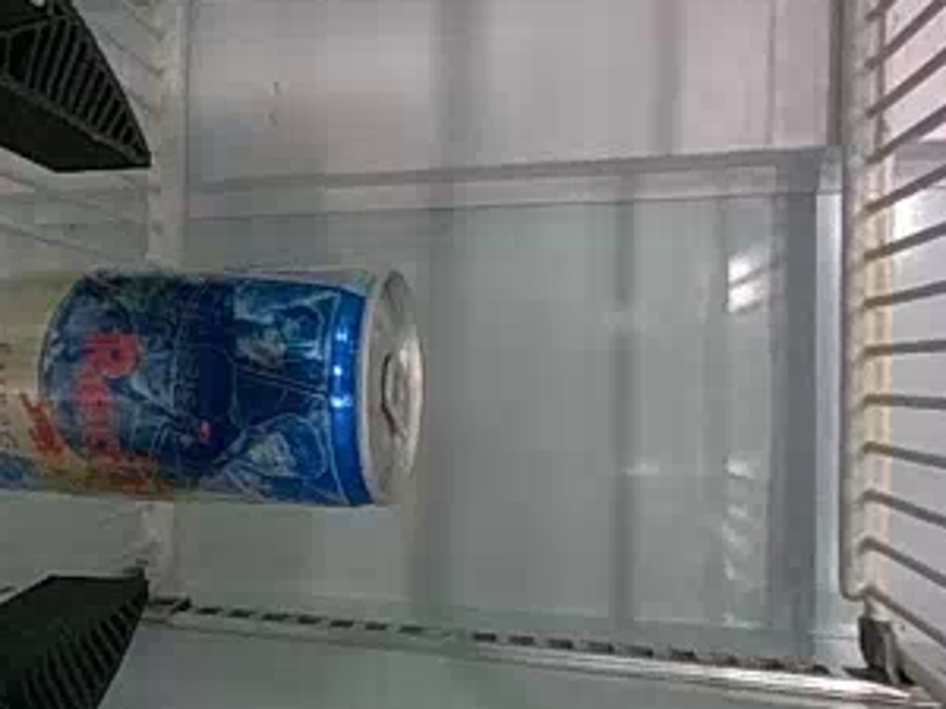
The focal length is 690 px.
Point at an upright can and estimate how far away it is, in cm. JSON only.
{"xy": [241, 389], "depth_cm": 12.9}
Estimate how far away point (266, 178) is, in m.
0.302
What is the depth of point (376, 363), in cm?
13.4
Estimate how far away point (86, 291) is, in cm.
14.5
